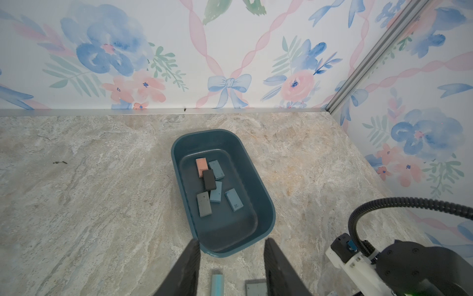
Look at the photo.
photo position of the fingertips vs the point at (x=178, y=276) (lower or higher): higher
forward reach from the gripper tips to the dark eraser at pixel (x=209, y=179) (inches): 9.5
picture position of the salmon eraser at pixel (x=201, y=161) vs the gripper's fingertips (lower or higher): higher
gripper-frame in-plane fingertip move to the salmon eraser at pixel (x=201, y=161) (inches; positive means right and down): -3.0, 4.6
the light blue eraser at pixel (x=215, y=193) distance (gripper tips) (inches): 10.9
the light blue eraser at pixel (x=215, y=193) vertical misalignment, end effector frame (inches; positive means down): 6.2
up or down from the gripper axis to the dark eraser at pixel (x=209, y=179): down
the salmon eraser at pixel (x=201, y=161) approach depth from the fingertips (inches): 11.2
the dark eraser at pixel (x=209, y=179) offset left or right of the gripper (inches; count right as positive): -2.1
